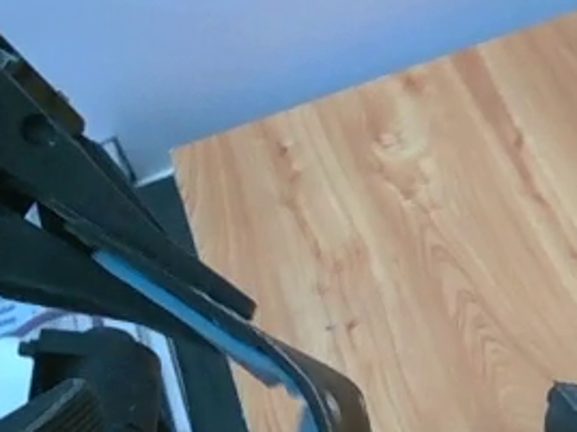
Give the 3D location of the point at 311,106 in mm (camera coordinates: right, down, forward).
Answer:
(20, -88, 765)

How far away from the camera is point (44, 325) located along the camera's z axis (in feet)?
2.16

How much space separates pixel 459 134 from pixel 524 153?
2.10 inches

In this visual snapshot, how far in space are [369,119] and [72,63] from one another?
0.23 meters

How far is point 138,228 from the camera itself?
9.65 inches

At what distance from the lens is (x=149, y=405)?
0.49 meters

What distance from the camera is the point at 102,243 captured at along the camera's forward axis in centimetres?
23.9

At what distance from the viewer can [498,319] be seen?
612mm

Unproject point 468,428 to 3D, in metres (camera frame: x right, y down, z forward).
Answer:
(0.114, 0.135, 0.569)

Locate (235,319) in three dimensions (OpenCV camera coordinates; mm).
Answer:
(-13, 28, 247)

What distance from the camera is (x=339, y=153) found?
2.387 feet

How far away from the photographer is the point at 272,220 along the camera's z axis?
2.301 feet

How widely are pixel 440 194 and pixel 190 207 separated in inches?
7.57

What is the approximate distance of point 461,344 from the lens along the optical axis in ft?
1.99

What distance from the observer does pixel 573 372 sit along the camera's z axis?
22.66 inches

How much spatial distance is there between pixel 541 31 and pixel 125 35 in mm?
334

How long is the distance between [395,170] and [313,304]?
129mm
